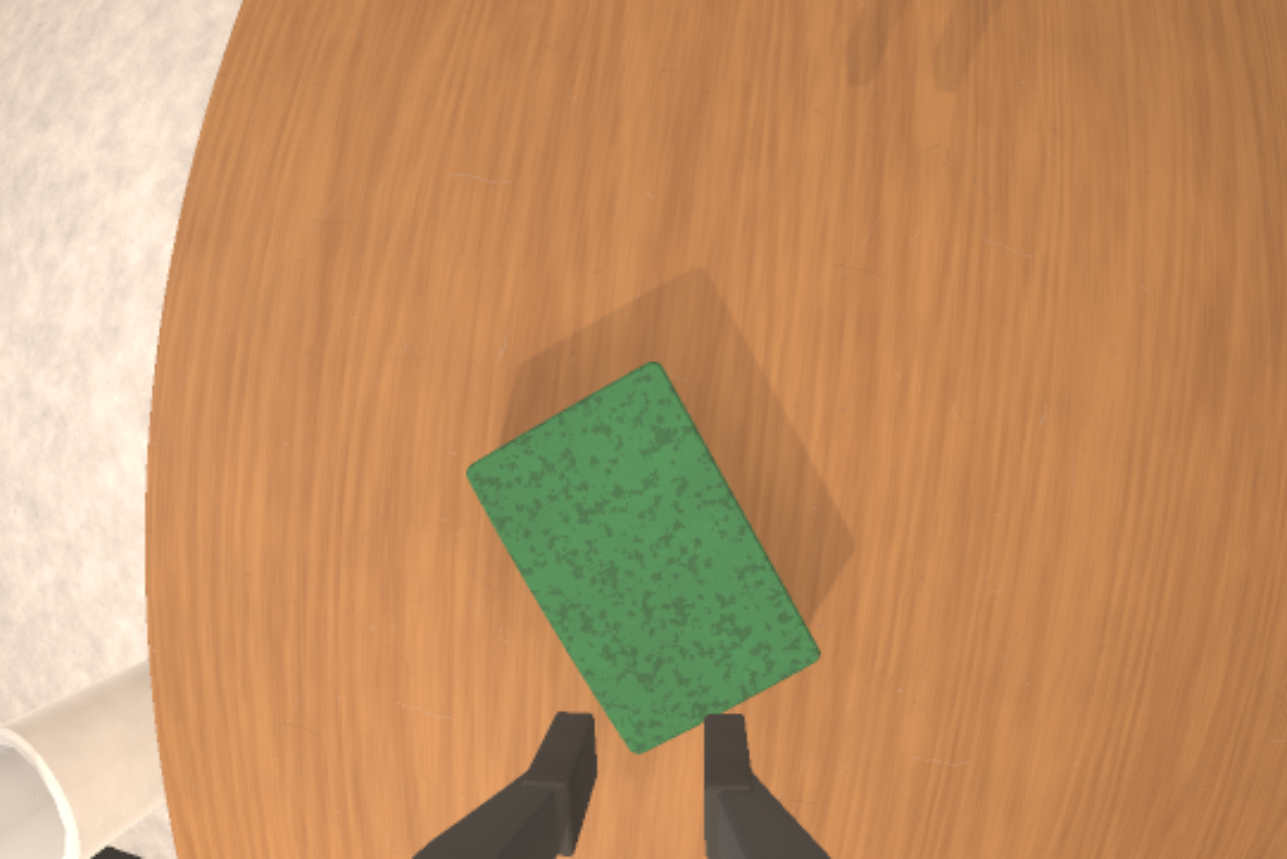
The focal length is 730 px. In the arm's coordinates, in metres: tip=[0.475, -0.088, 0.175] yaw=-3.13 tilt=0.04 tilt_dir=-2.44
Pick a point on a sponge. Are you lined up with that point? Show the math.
Sponge: at (643, 560)
Going straight down, the gripper lands at: (665, 597)
Error right in the picture ≈ -0.007 m
Error up in the picture ≈ 0.012 m
Picture right, in the arm's axes = (cos(yaw), sin(yaw)) = (cos(-3.13), sin(-3.13)) = (-1.000, -0.012)
Picture up, in the arm's axes = (-sin(yaw), cos(yaw)) = (0.012, -1.000)
Move = error right × picture right + error up × picture up = -0.007 × (-1.000, -0.012) + 0.012 × (0.012, -1.000) = (0.007, -0.012) m
Target = tip + move = (0.475, -0.088) + (0.007, -0.012) = (0.482, -0.100) m
Distance to move = √(0.007² + (-0.012)²) = 0.014 m
Lined up (within 0.02 m)? 0.014 < 0.02, so yes
